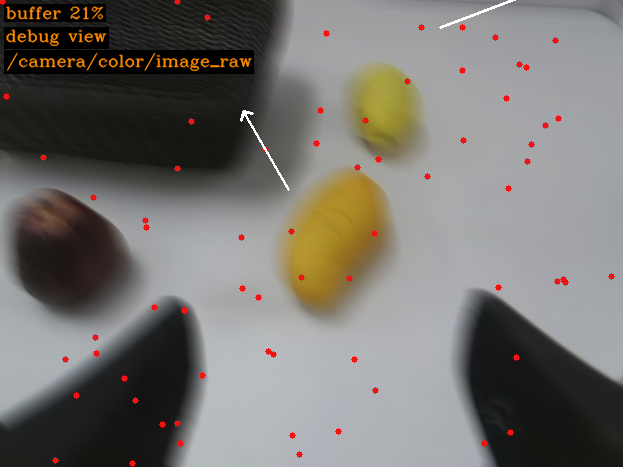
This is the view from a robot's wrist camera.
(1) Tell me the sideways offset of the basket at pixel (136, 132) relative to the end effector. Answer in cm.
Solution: left 14.9cm
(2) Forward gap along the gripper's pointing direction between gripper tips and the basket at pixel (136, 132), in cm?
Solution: around 30.9cm
